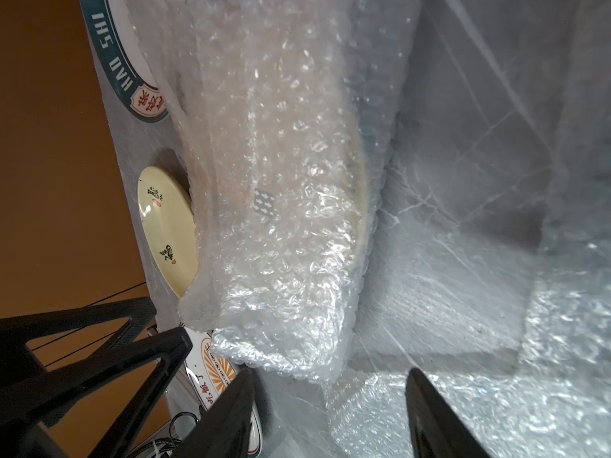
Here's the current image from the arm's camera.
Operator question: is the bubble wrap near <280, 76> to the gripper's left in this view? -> Yes.
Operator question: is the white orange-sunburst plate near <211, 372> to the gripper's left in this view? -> Yes.
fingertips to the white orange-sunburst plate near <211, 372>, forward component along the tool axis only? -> Approx. 191 millimeters.
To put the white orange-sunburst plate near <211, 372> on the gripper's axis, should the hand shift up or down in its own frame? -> You'd move down.
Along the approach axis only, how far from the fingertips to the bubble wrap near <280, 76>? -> About 69 millimeters along the axis.
